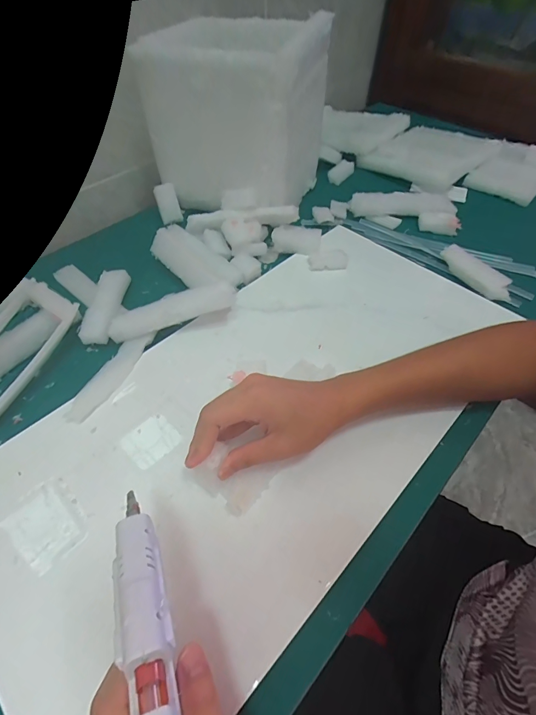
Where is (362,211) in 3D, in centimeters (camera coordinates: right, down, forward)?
(15.8, -24.5, 60.8)

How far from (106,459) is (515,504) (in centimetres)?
116.3

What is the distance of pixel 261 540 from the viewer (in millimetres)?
311

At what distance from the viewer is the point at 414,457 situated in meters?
0.353

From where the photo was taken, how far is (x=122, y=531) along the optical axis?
0.233 metres

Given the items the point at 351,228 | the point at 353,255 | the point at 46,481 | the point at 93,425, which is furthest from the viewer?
the point at 351,228

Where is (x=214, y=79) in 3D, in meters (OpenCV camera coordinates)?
(-0.065, -0.336, 0.435)

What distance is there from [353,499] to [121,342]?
0.997 feet

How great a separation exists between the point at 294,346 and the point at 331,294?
101mm

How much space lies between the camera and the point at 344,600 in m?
0.292

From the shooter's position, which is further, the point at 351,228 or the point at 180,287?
the point at 351,228

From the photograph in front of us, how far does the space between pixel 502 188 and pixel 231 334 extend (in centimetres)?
63.5

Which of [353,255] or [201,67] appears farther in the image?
[353,255]

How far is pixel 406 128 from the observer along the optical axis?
0.767 meters

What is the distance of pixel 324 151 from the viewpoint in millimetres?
692

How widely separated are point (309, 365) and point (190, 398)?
0.442 ft

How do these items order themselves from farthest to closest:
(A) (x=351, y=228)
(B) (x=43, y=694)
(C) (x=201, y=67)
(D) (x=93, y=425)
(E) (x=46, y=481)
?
(A) (x=351, y=228), (C) (x=201, y=67), (D) (x=93, y=425), (E) (x=46, y=481), (B) (x=43, y=694)

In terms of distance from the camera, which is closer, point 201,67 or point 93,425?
point 93,425

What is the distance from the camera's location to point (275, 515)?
32.3 cm

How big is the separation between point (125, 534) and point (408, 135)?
0.838m

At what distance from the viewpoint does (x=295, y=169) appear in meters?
0.559

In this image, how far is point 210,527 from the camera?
31.5cm

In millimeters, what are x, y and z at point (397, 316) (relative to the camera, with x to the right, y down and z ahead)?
(165, -53, 467)
